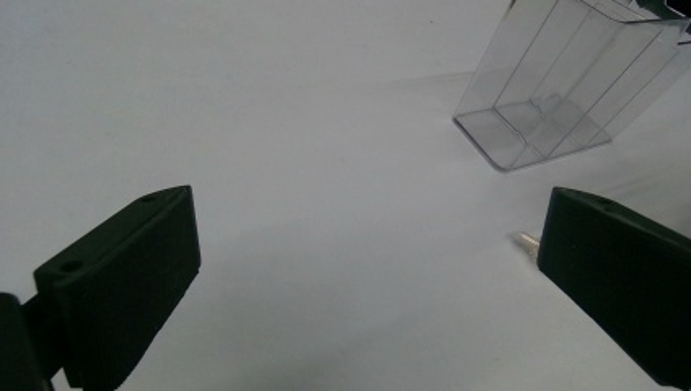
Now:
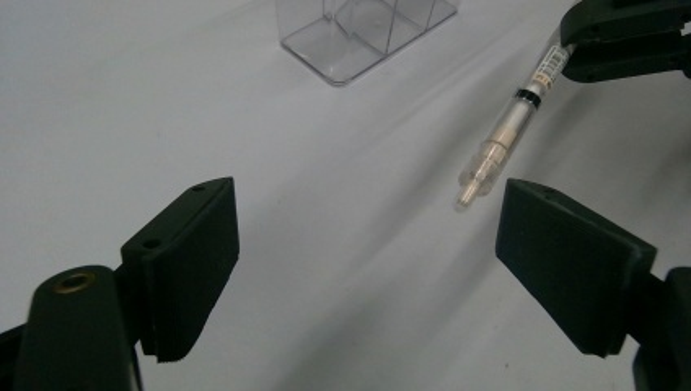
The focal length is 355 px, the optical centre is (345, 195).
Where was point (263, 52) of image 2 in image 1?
[436, 121]
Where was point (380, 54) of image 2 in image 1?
[541, 156]
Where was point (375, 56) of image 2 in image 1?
[536, 156]
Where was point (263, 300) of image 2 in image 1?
[414, 340]
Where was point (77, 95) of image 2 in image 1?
[282, 106]
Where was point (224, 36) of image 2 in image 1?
[405, 97]
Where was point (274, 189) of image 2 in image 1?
[435, 242]
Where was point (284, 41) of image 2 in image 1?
[458, 117]
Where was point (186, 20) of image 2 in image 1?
[376, 74]
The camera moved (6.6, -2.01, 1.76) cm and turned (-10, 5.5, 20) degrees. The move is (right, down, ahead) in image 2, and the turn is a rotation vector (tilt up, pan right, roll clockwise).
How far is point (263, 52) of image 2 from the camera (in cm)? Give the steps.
Same point in image 1: (436, 121)
Lens distortion: small
Corrected for the turn = (436, 121) rotated by (10, -5.5, -20) degrees = (362, 34)
Shift in x = 362 − 263 = 99 px
Pixels from centre = 362 − 345 = 17 px
Depth = (focal length × move right − pixels from centre × move ahead) / shift = (355 × 6.6 − 17 × 1.76) / 99 = (2343 − 29.92) / 99 = 2313.08 / 99 = 23.4 cm
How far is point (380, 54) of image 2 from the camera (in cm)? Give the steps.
Same point in image 1: (541, 156)
Lens distortion: small
Corrected for the turn = (541, 156) rotated by (10, -5.5, -20) degrees = (472, 35)
Shift in x = 472 − 380 = 92 px
Pixels from centre = 472 − 345 = 127 px
Depth = (focal length × move right − pixels from centre × move ahead) / shift = (355 × 6.6 − 127 × 1.76) / 92 = (2343 − 223.52) / 92 = 2119.48 / 92 = 23.0 cm
